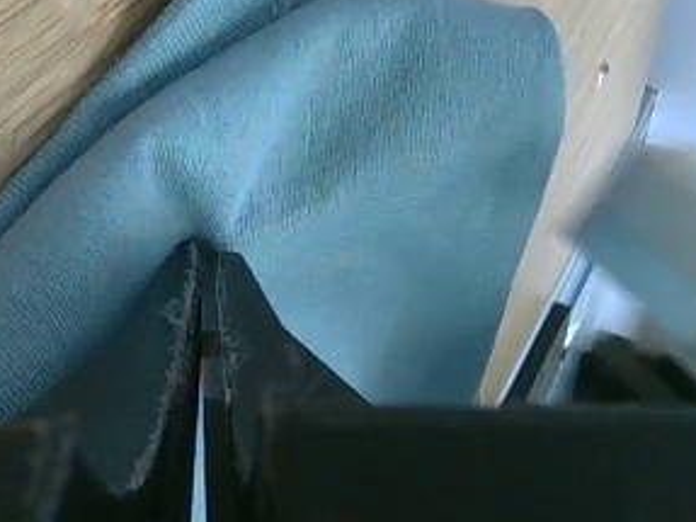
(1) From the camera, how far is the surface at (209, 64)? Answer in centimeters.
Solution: About 13.3 cm.
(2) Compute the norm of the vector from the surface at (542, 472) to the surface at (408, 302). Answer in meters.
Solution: About 0.150 m.
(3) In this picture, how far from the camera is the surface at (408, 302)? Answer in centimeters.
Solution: About 18.6 cm.
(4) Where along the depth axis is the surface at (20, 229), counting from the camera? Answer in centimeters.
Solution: About 11.3 cm.
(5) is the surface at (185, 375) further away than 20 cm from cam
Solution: No.
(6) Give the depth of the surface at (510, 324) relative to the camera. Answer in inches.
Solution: About 19.8 in.
